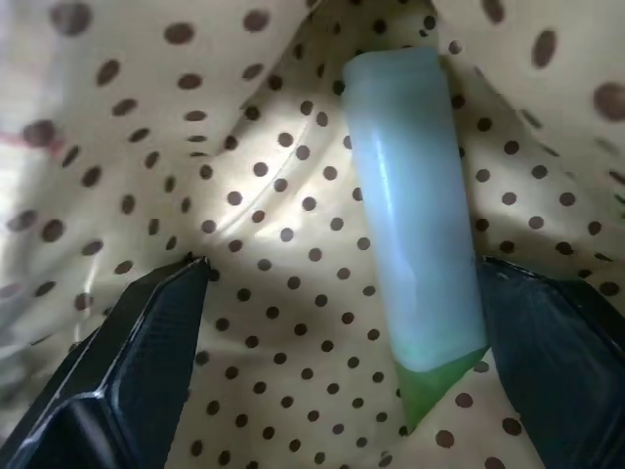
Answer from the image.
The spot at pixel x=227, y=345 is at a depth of 11 centimeters.
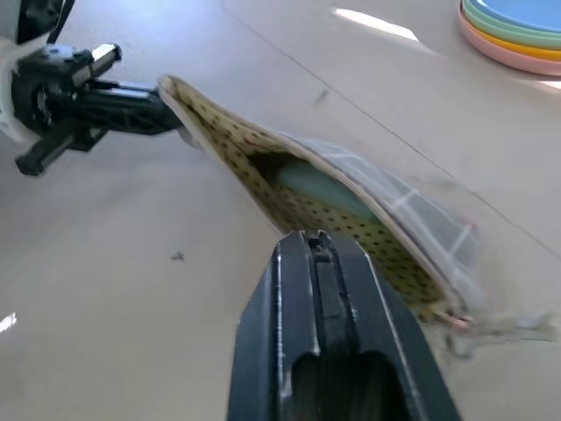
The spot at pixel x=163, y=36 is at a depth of 44 centimeters.
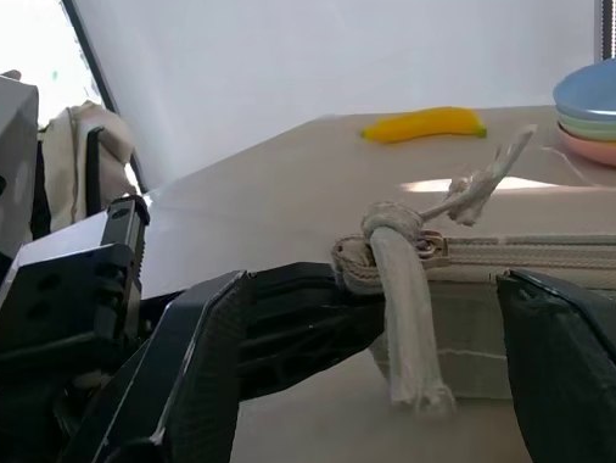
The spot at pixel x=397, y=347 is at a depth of 10 centimeters.
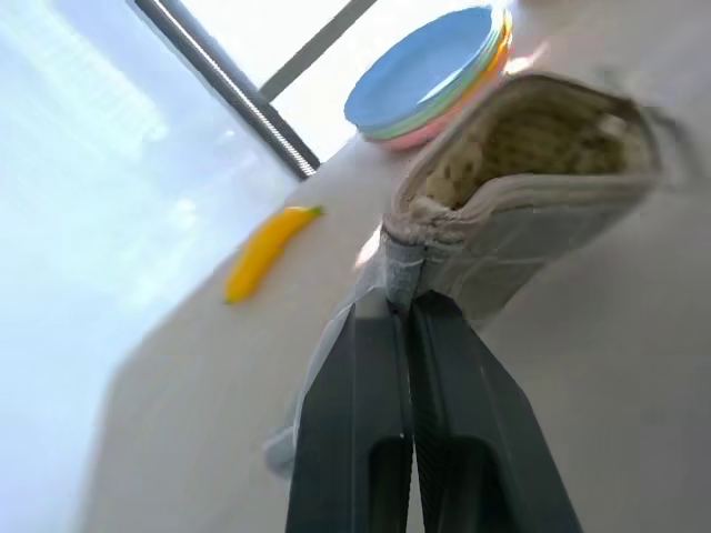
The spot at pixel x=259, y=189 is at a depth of 89 centimeters.
